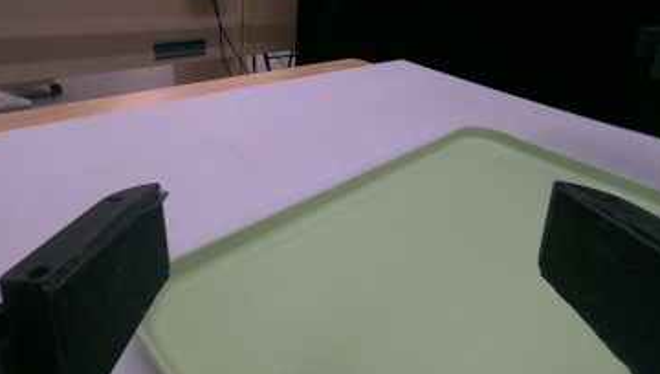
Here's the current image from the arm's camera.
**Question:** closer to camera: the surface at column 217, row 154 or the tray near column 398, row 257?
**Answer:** tray near column 398, row 257

